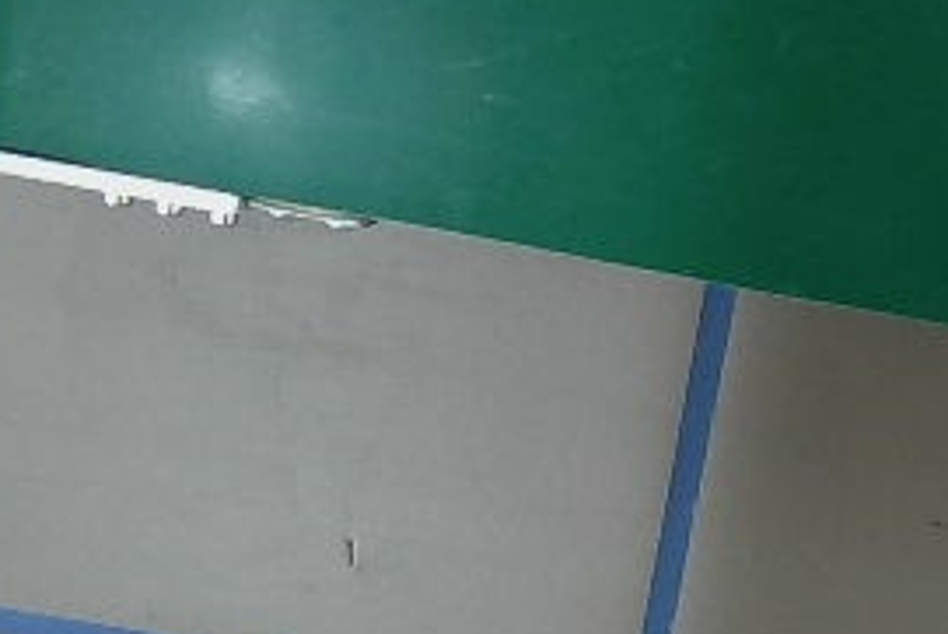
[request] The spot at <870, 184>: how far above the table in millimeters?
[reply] Measured up from the table, the spot at <870, 184> is at 71 millimetres.
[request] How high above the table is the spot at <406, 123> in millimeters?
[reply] The spot at <406, 123> is 71 millimetres above the table.
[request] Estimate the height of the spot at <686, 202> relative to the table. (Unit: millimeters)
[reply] Relative to the table, the height of the spot at <686, 202> is 72 millimetres.
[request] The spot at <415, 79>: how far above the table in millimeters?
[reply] The spot at <415, 79> is 70 millimetres above the table.
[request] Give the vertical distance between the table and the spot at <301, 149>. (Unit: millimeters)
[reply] Relative to the table, the height of the spot at <301, 149> is 71 millimetres.
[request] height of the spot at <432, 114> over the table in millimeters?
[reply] Measured up from the table, the spot at <432, 114> is at 70 millimetres.
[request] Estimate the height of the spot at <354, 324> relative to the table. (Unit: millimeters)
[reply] Relative to the table, the height of the spot at <354, 324> is 0 millimetres.
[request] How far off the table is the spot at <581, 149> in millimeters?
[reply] The spot at <581, 149> is 71 millimetres above the table.
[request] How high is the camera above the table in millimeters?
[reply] The camera is 495 millimetres above the table.
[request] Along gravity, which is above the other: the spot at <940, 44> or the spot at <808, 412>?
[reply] Of the spot at <940, 44> and the spot at <808, 412>, the spot at <940, 44> is higher.
